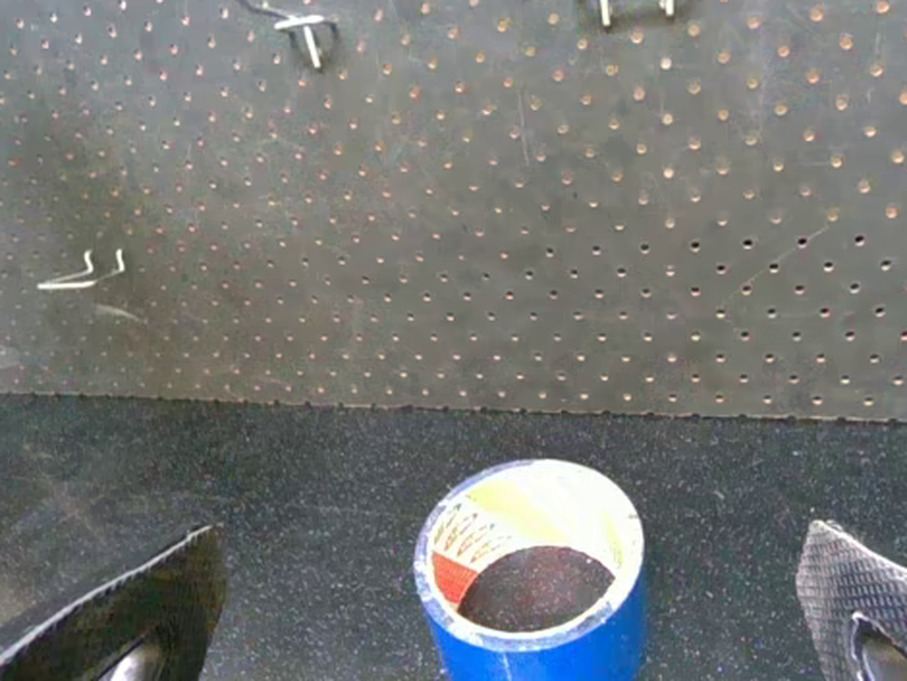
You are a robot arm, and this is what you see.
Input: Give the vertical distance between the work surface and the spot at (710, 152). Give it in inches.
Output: 5.9in
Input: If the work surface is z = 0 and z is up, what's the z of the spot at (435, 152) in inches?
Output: 6.4in
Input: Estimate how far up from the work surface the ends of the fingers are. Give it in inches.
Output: 6.3in
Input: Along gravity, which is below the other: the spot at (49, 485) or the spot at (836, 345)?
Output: the spot at (49, 485)
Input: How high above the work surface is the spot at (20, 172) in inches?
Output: 6.9in
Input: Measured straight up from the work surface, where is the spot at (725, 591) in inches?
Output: 0.0in
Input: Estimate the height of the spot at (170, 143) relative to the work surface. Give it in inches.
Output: 7.2in
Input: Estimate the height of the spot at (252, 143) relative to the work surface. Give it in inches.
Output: 7.0in
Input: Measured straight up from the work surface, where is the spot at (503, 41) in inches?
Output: 8.3in
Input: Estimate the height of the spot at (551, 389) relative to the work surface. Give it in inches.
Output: 0.6in
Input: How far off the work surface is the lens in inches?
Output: 9.2in
